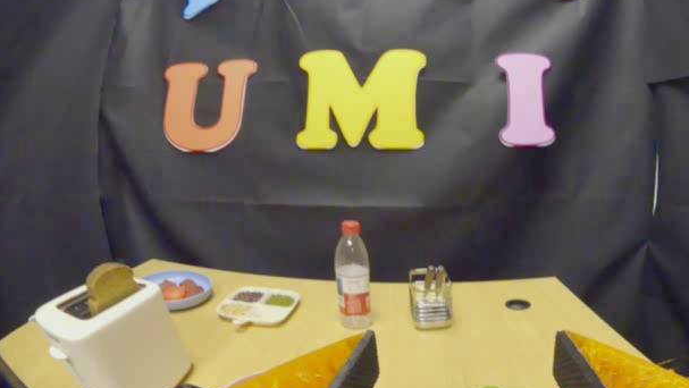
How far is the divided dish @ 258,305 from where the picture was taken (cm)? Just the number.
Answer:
73.1
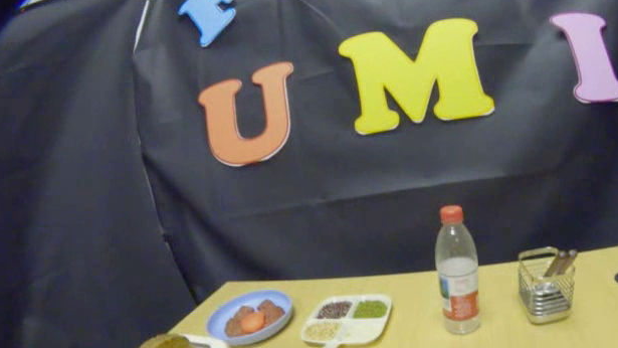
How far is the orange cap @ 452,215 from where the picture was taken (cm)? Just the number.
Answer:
39.9
